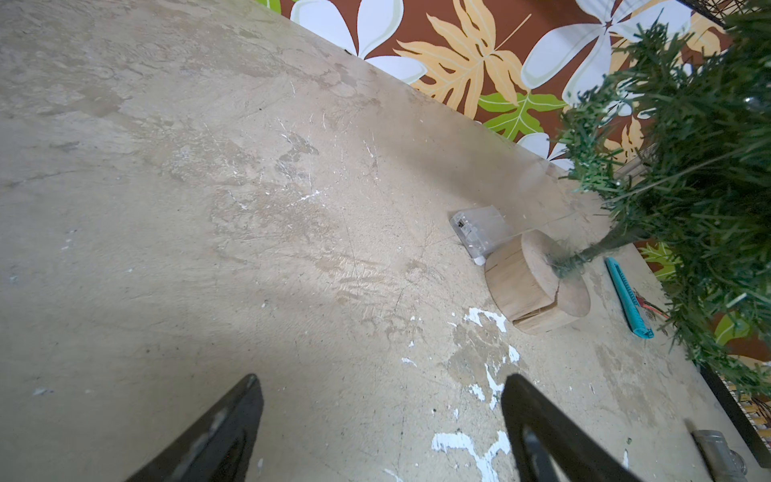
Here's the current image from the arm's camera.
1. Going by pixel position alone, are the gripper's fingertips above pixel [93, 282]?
no
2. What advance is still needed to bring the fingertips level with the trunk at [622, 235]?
0.12 meters
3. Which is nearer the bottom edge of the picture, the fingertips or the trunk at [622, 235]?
the fingertips
